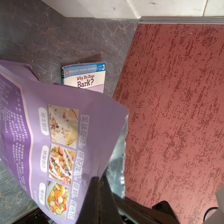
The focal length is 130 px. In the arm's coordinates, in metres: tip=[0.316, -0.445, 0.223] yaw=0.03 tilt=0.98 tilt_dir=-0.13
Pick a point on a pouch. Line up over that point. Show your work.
Pouch: at (57, 126)
Spot straight below the gripper: (53, 149)
Gap right in the picture ≈ 0.009 m
Gap up in the picture ≈ 0.022 m
Picture right, in the arm's axes = (cos(yaw), sin(yaw)) = (cos(0.03), sin(0.03)) = (1.000, 0.030)
Picture up, in the arm's axes = (-sin(yaw), cos(yaw)) = (-0.030, 1.000)
Move = gap right × picture right + gap up × picture up = 0.009 × (1.000, 0.030) + 0.022 × (-0.030, 1.000) = (0.008, 0.022) m
Goal = tip + move = (0.316, -0.445) + (0.008, 0.022) = (0.324, -0.423) m
Length of the move = √(0.008² + 0.022²) = 0.023 m
Lined up before the move (within 0.02 m)? 0.023 ≥ 0.02, so no
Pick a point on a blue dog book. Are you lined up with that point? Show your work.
Blue dog book: at (86, 77)
Spot straight below the gripper: (53, 149)
Gap right in the picture ≈ 0.216 m
Gap up in the picture ≈ -0.028 m, ignoring height (the point only appears above the landing spot because of the viewpoint)
Picture right, in the arm's axes = (cos(yaw), sin(yaw)) = (cos(0.03), sin(0.03)) = (1.000, 0.030)
Picture up, in the arm's axes = (-sin(yaw), cos(yaw)) = (-0.030, 1.000)
Move = gap right × picture right + gap up × picture up = 0.216 × (1.000, 0.030) + (-0.028) × (-0.030, 1.000) = (0.217, -0.022) m
Goal = tip + move = (0.316, -0.445) + (0.217, -0.022) = (0.533, -0.467) m
Length of the move = √(0.217² + (-0.022)²) = 0.218 m
Lined up (within 0.02 m)? 0.218 ≥ 0.02, so no
